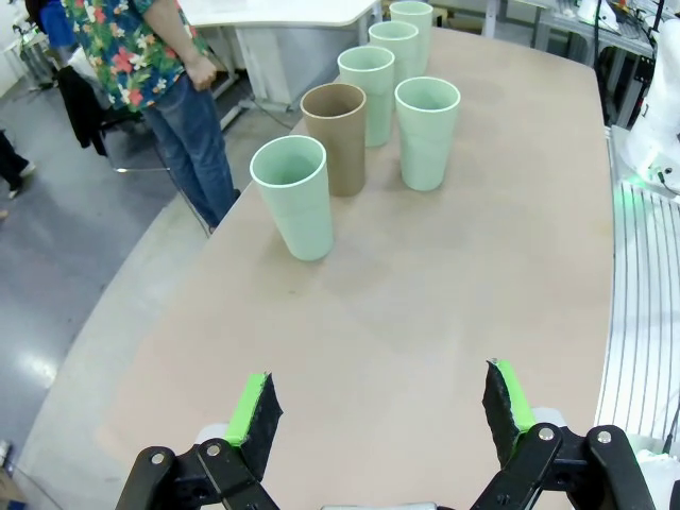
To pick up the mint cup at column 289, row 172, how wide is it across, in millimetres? 75 millimetres.
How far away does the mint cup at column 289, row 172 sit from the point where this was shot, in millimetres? 482 millimetres.
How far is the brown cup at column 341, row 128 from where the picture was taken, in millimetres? 479 millimetres.
